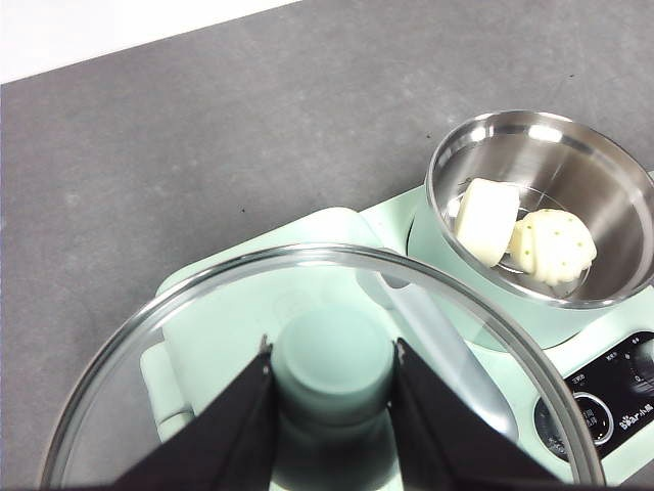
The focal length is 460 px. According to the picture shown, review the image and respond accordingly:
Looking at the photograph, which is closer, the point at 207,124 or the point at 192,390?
the point at 192,390

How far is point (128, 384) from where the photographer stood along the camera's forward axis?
0.364 m

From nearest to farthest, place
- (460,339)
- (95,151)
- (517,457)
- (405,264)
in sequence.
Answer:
(517,457) → (405,264) → (460,339) → (95,151)

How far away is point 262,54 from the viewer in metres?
0.583

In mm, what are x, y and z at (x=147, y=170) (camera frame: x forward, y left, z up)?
(477, 191, 78)

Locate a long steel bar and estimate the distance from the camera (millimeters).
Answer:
(438,352), 264 millimeters

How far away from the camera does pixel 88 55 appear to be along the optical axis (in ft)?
1.834

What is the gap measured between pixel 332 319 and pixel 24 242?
42.4 centimetres

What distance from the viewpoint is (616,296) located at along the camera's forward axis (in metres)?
0.279

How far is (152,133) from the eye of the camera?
504 millimetres

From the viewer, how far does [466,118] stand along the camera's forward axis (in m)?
0.545

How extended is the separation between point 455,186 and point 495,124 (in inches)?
2.05

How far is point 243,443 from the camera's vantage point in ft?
0.262

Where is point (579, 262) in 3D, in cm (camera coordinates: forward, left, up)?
(33.1, -17.4, -1.2)

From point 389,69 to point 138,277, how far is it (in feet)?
1.271

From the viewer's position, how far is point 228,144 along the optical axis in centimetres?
50.2

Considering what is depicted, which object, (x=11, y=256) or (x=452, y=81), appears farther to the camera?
(x=452, y=81)

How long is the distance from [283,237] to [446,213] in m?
0.122
